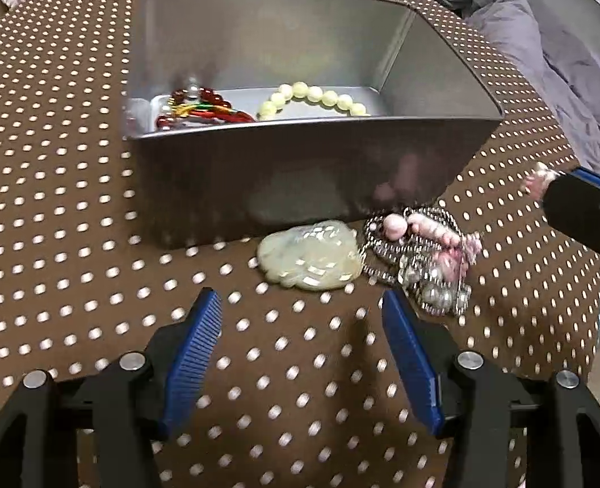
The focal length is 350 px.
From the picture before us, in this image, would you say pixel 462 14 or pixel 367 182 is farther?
pixel 462 14

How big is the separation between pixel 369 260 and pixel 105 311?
0.114m

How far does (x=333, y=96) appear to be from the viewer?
187mm

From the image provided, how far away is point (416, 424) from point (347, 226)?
3.72 inches

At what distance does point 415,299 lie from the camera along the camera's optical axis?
5.94 inches

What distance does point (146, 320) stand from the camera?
0.407 feet

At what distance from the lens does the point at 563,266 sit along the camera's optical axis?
180 mm

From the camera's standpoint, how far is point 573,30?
1098mm

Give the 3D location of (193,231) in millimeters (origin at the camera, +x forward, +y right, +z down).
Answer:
(132, -41, -4)

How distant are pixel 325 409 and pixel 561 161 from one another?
0.906 ft

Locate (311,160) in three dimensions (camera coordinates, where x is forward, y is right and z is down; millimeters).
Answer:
(111, 4, -27)

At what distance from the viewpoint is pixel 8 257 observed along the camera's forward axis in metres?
0.117

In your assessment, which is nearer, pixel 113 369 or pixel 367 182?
pixel 113 369

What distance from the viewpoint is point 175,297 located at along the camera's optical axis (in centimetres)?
13.1

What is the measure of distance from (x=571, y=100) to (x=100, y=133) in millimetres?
1103

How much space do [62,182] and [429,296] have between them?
0.178 m

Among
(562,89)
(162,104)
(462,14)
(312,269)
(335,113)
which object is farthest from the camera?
(462,14)

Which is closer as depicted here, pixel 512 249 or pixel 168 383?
pixel 168 383

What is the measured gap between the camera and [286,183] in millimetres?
118

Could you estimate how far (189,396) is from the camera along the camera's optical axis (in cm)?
8.2

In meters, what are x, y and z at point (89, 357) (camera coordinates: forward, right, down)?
(0.112, -0.080, 0.045)

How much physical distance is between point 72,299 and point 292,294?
0.091m

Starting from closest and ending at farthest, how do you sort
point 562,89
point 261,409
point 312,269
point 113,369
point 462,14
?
point 113,369 → point 261,409 → point 312,269 → point 562,89 → point 462,14
